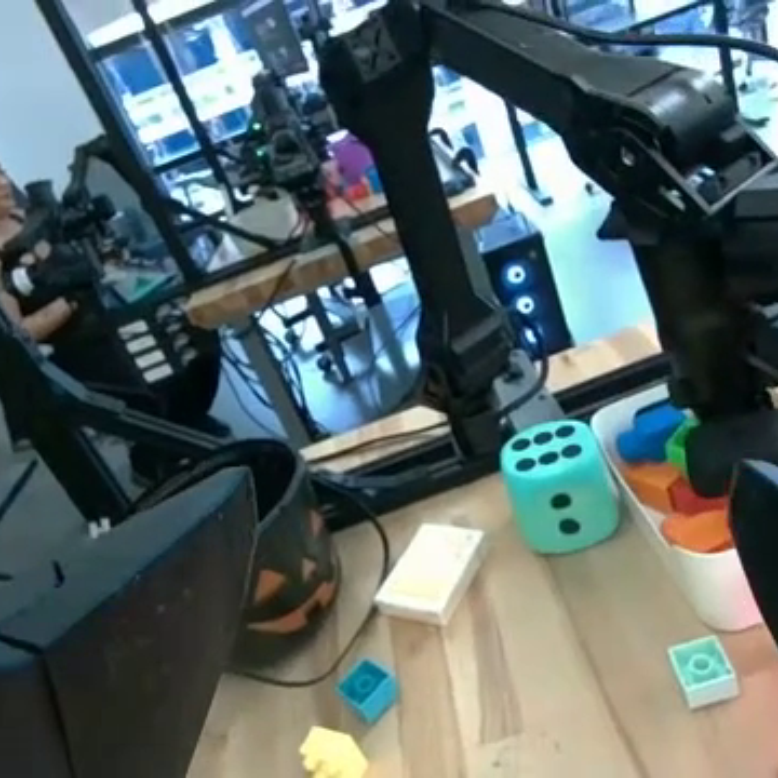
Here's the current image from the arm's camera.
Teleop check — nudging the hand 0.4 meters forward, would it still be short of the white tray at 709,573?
no
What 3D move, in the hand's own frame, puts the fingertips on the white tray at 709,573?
right by 15.5 centimeters, then down by 21.2 centimeters, then forward by 27.5 centimeters
